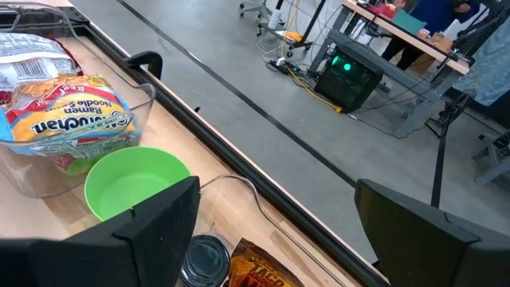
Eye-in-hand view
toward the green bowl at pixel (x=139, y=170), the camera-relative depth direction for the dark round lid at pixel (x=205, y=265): farther
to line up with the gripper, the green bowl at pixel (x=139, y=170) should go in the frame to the right.
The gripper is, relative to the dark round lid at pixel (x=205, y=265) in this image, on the right.
